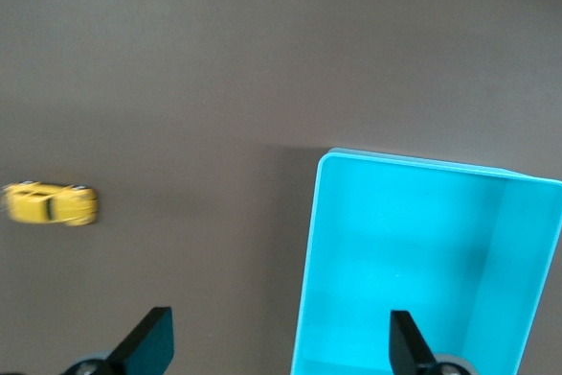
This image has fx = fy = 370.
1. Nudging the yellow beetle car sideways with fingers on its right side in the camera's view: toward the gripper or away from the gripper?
away from the gripper
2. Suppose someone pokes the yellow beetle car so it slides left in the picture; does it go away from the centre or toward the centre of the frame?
away from the centre
